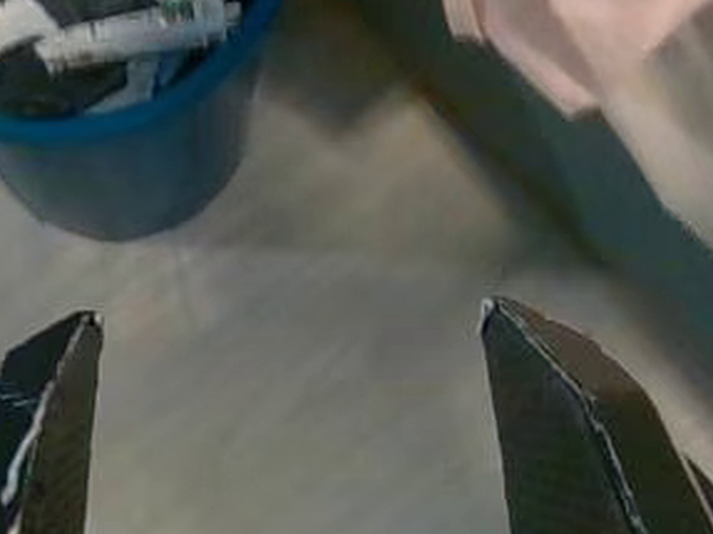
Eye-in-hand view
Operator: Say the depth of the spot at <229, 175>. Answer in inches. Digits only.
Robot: 32.4
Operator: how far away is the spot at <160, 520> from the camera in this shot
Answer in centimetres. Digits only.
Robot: 73.5
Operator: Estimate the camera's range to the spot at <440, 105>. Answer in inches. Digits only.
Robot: 34.6
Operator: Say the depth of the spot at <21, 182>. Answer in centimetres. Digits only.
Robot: 68.9
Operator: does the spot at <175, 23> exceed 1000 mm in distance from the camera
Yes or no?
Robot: no
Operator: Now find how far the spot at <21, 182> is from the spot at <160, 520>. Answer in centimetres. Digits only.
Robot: 26.3
